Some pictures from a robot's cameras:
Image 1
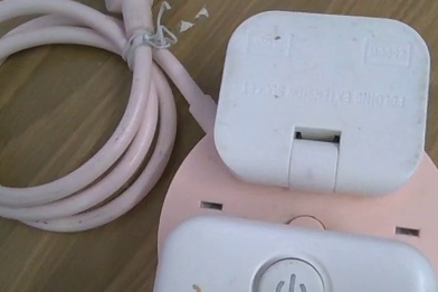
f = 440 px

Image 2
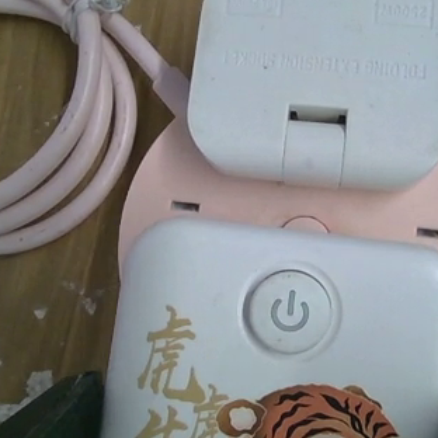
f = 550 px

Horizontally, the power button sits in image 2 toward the right.
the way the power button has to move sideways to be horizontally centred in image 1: left.
